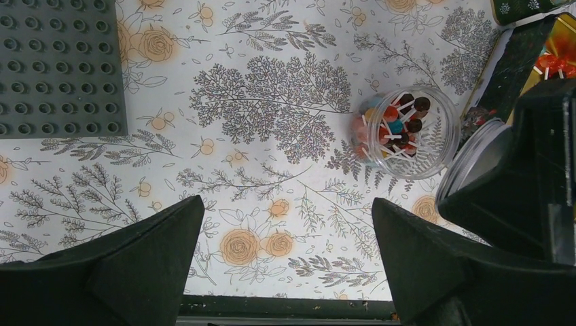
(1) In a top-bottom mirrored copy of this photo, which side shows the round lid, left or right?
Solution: Right
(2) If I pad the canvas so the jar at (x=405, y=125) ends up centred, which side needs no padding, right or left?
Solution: Left
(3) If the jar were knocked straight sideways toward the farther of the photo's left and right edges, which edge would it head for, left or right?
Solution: Left
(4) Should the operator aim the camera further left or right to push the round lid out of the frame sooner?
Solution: Left
